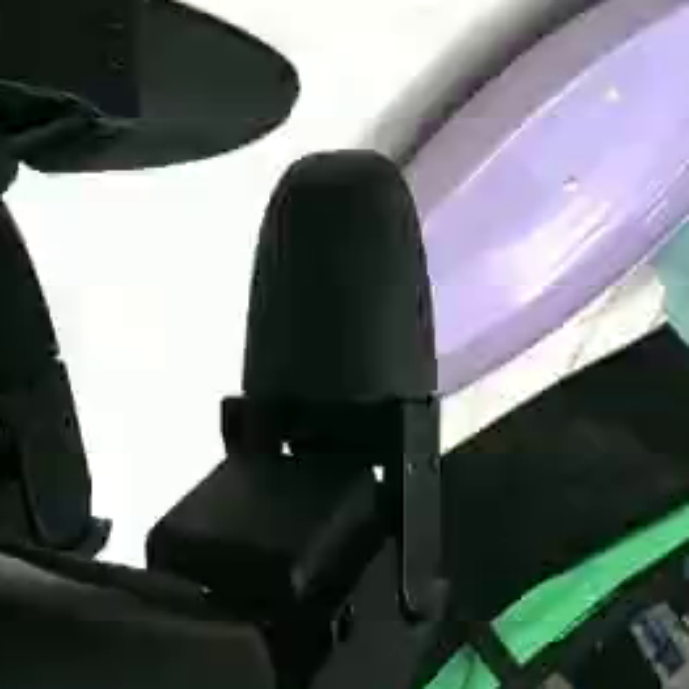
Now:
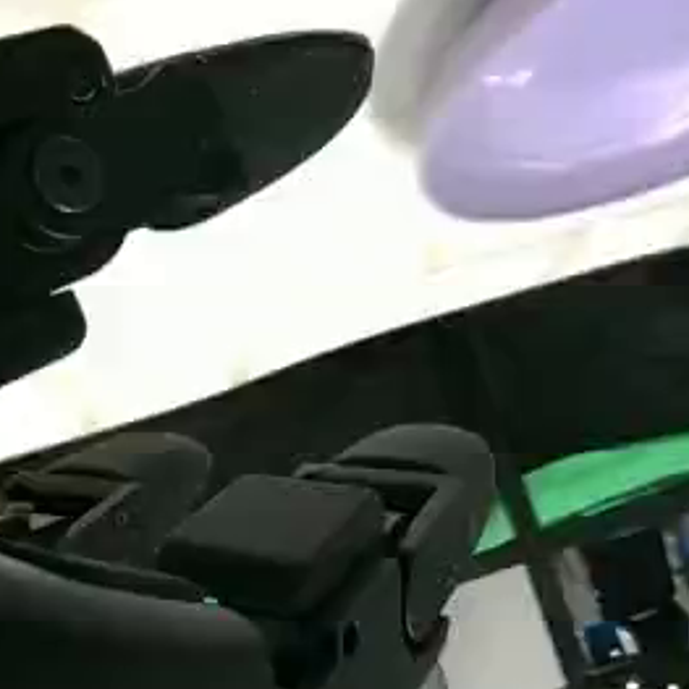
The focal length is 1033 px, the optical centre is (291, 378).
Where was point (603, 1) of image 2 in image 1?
[453, 206]
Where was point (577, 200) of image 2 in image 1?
[476, 370]
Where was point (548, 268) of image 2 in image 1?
[461, 428]
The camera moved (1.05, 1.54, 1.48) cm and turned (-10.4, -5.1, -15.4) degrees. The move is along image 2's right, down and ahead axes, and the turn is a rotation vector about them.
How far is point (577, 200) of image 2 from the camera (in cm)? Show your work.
Same point in image 1: (476, 370)
Lens distortion: small
Corrected for the turn = (476, 370) rotated by (10.4, 5.1, 15.4) degrees = (596, 245)
Parallax in y = 245 - 200 = 45 px
Pixels from centre = 245 - 378 = -133 px
Depth = (focal length * move down - pixels from centre * move ahead) / parallax = (1033 * 1.54 - (-133) * 1.48) / 45 = (1590.82 - (-196.84)) / 45 = 1787.66 / 45 = 39.7 cm
